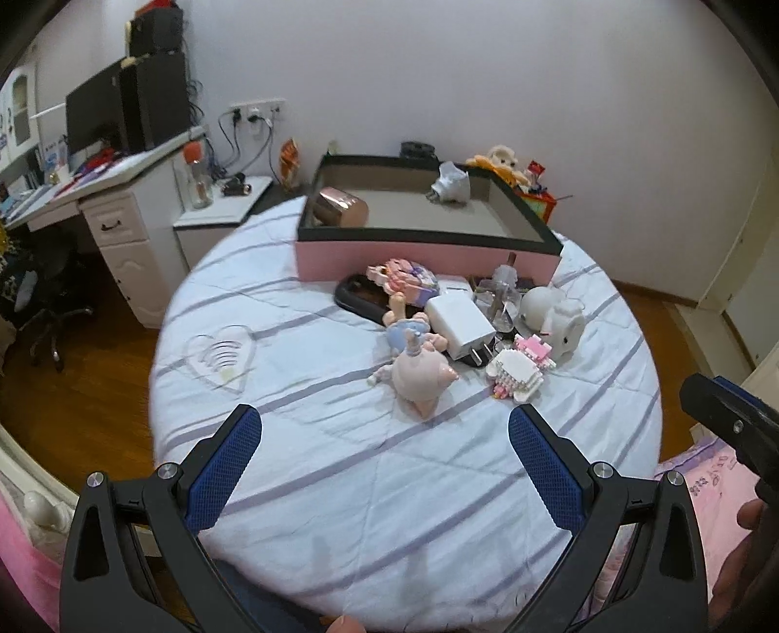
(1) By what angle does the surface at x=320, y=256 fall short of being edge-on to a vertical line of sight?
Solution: 5 degrees.
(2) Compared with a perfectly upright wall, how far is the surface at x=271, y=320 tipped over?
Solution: 90 degrees.
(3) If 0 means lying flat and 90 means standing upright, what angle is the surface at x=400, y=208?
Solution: 0 degrees.
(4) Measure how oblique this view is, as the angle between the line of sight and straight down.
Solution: 43 degrees.
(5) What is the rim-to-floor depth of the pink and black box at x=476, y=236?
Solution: 2 in.
